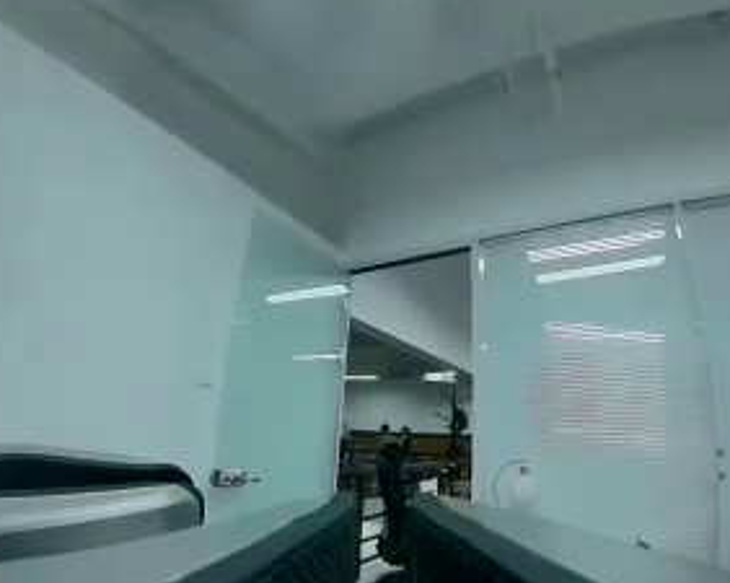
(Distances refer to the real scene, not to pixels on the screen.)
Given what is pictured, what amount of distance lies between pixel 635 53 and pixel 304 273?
2.427m

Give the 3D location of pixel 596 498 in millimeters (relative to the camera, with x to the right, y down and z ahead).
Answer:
(980, 880, 1381)

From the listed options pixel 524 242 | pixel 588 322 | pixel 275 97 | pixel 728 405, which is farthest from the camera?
pixel 275 97

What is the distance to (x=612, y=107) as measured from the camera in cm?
187.6

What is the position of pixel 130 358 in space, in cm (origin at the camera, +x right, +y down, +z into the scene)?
(-92.6, 26.1, 140.9)

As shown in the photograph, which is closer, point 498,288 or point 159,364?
point 159,364

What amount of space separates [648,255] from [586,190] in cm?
47.8

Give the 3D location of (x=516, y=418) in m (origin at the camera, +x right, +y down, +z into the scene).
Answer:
(0.711, 0.598, 1.708)

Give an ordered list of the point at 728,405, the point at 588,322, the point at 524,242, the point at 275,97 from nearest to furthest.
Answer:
the point at 728,405, the point at 588,322, the point at 524,242, the point at 275,97

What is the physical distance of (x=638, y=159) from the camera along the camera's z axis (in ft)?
5.655

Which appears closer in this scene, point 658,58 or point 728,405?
point 728,405

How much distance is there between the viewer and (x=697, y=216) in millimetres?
1480

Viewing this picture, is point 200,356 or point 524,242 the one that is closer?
point 200,356

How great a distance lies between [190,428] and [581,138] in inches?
97.54

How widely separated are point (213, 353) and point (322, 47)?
72.51 inches

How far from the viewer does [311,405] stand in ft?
7.125

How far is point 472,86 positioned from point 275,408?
235.3 cm

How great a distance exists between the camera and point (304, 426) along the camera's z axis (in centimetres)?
210.5

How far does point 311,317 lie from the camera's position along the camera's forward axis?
2247 millimetres

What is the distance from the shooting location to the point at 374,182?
8.976 feet

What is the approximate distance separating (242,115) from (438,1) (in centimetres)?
134.0

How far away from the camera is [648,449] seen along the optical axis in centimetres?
133.0

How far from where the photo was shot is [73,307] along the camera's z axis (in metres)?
1.256
